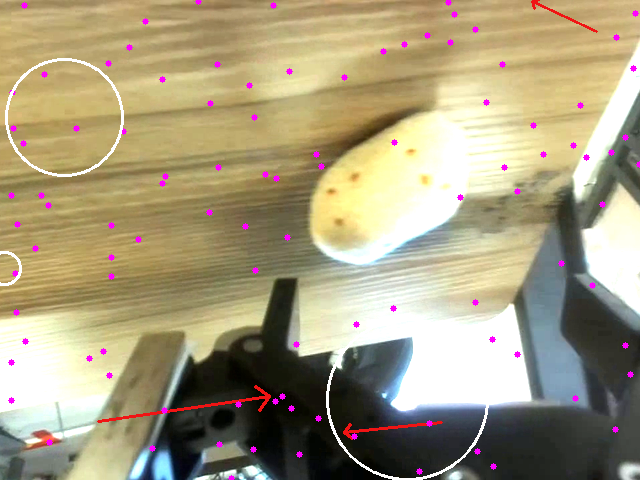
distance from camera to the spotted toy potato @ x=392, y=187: 6.1 inches
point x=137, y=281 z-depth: 7.9 inches
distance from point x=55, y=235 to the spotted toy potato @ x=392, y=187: 4.6 inches
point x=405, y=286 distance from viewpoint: 9.2 inches
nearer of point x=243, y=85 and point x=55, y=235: point x=243, y=85
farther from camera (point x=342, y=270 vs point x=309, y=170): point x=342, y=270
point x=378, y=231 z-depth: 6.4 inches
